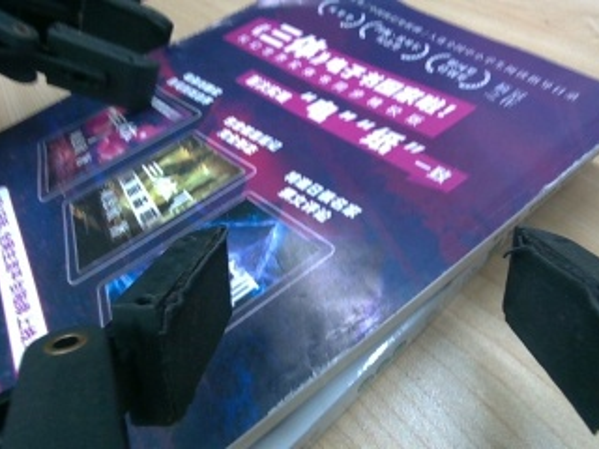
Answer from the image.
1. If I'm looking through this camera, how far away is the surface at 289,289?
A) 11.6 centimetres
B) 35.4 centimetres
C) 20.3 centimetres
A
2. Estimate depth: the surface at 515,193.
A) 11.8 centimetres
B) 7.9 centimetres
A
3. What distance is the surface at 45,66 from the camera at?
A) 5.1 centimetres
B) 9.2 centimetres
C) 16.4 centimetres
C
